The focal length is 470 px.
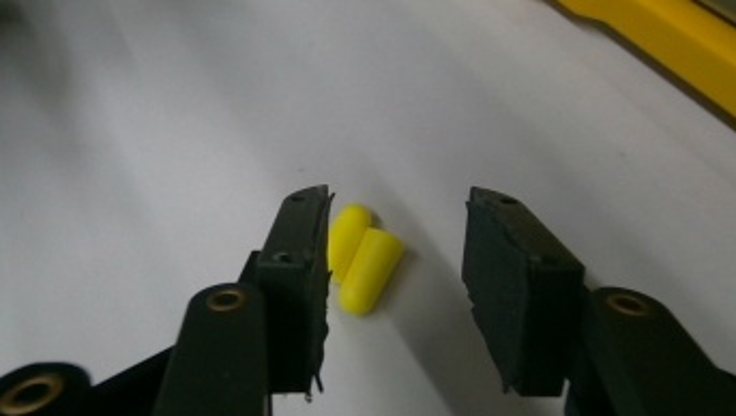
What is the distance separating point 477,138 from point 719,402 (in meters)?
0.116

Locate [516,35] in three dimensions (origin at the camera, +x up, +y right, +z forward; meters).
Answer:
(0.065, 0.056, 0.175)

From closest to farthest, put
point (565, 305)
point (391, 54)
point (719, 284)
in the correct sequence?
point (565, 305) < point (719, 284) < point (391, 54)

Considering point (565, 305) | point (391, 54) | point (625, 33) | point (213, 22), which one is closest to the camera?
point (565, 305)

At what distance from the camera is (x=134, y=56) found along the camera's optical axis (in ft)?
0.673

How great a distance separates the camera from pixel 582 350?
0.071 m

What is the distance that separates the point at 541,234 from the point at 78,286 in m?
0.154

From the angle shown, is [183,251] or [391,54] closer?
[183,251]

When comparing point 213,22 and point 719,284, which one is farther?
point 213,22

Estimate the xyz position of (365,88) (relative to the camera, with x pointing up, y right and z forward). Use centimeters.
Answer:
(4.5, -0.1, 17.6)

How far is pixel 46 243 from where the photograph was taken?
169 mm

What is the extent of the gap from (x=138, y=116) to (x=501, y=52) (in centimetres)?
14.7

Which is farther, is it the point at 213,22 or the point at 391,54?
the point at 213,22

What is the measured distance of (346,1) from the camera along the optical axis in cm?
19.8

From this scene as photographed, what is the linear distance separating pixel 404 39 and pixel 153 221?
118 millimetres

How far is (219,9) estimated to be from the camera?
0.686 ft

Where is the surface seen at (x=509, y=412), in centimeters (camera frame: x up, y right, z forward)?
(-5.3, 3.7, 12.4)

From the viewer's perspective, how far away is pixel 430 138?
0.162m

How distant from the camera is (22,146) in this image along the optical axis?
19.2 centimetres

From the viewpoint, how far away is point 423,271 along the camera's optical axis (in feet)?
0.470

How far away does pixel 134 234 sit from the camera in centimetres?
16.5

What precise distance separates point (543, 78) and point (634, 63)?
3.0cm

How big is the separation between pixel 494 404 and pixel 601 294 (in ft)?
0.220
